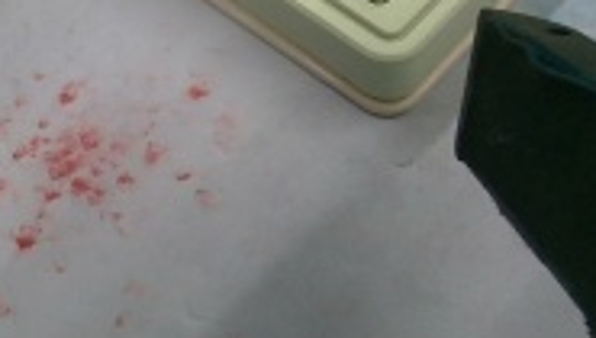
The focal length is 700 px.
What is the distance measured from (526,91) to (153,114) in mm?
87

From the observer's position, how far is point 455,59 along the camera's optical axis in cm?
15.0

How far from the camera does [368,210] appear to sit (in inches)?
5.60

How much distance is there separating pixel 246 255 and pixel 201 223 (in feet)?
0.038

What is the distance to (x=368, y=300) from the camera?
13.5cm

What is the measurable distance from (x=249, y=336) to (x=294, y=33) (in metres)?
0.062

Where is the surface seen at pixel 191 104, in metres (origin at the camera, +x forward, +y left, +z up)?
(0.156, 0.024, 0.015)

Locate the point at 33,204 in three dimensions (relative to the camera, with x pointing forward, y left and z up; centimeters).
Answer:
(14.9, 5.9, -0.8)

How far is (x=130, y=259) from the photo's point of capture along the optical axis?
142 mm

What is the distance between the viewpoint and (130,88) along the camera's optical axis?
0.159m

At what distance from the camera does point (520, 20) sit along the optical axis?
0.100 m

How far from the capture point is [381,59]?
0.134 m

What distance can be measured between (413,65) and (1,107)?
0.097m

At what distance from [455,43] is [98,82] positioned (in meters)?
0.080

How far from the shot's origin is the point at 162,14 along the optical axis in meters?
0.167

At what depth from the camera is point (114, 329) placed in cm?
13.7

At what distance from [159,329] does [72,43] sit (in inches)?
2.97

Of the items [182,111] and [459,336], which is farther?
[182,111]

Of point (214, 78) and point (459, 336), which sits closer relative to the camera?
point (459, 336)

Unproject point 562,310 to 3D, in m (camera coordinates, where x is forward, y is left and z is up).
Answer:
(0.132, -0.044, -0.024)
